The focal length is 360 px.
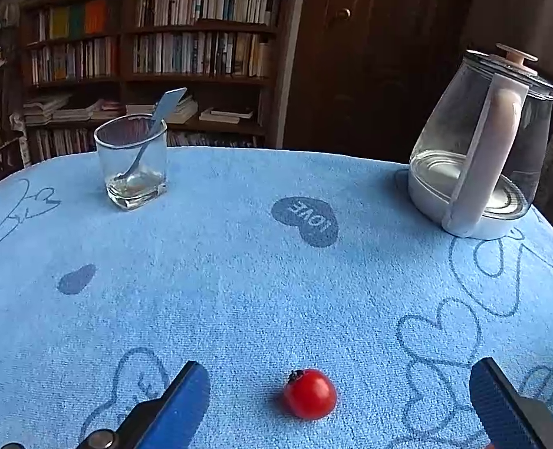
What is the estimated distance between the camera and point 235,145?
185.9 centimetres

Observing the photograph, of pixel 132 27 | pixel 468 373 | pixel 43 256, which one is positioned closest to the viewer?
pixel 468 373

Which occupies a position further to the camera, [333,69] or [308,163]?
[333,69]

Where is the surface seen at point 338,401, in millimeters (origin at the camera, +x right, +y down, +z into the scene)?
(34, 105, 195)

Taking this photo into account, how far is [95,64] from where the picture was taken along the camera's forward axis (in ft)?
5.62

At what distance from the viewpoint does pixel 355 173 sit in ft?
1.41

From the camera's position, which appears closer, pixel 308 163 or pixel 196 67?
pixel 308 163

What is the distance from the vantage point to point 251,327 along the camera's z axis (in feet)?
0.77

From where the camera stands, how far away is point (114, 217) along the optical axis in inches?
12.99

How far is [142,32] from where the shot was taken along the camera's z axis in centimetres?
158.0

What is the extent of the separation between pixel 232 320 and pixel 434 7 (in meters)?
1.86

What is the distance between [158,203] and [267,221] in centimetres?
11.3

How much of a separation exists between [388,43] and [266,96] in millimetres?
673

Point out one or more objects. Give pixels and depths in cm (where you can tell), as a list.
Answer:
- glass (131,161)
- kettle (485,147): 25.1 cm
- worktop (226,288): 26.3 cm
- cherry tomato (309,394): 17.9 cm

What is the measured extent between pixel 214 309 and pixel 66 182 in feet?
0.87

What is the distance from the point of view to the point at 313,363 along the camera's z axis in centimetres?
21.5

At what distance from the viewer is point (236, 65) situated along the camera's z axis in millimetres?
1648

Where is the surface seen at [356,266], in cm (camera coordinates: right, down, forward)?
(6.6, 3.5, 29.3)
